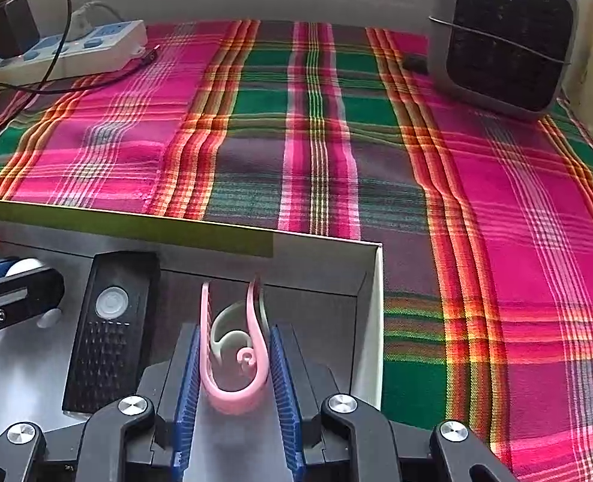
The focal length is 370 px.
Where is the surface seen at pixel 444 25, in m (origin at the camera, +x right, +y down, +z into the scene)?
(0.114, -0.152, 0.220)

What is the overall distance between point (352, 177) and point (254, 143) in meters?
0.061

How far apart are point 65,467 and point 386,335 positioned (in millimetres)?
120

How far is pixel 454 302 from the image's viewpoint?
0.152 m

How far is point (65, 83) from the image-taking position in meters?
0.270

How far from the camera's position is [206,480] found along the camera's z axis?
4.07 inches

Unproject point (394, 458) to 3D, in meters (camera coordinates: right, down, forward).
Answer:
(0.021, 0.041, 0.061)

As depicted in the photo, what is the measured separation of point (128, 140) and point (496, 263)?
219 millimetres

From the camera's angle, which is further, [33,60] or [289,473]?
[33,60]

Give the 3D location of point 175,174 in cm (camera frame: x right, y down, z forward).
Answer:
(-6.5, -3.6, 19.1)

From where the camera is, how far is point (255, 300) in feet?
0.425

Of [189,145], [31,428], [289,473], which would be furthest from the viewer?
[189,145]

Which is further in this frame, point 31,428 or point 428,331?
point 428,331

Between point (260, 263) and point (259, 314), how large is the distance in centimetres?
2.1

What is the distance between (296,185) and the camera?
0.190m

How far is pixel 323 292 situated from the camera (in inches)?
5.82

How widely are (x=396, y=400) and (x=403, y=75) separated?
256 mm

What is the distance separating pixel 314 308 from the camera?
0.145m

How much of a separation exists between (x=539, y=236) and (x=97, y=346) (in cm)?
22.3

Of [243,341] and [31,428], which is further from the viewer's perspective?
[243,341]

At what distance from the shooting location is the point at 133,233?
0.134 m

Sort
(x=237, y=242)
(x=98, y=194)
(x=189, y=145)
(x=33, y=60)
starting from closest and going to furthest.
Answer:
1. (x=237, y=242)
2. (x=98, y=194)
3. (x=189, y=145)
4. (x=33, y=60)

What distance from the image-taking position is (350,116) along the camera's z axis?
23.5 centimetres
